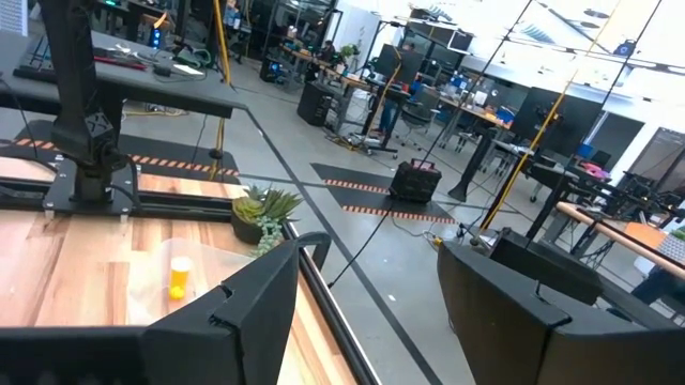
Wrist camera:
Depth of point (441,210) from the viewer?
I'd estimate 394.7 cm.
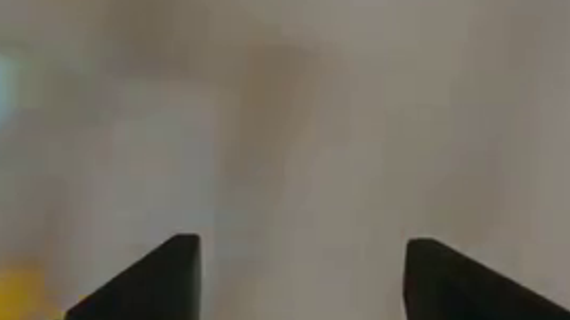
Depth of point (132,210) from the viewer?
I'd estimate 25.5 cm.
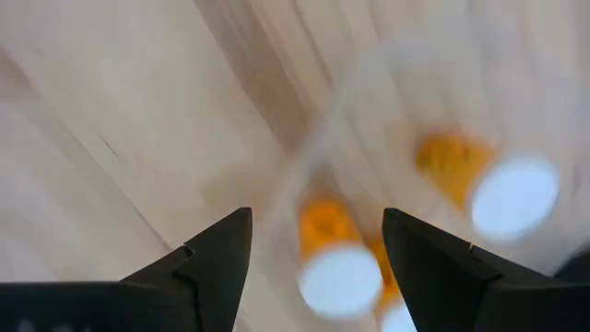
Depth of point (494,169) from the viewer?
I'd estimate 15.3 cm.
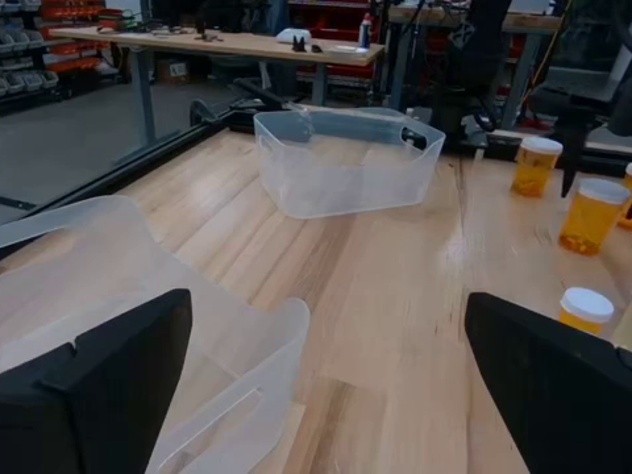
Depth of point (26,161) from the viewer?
I'd estimate 270.2 cm.
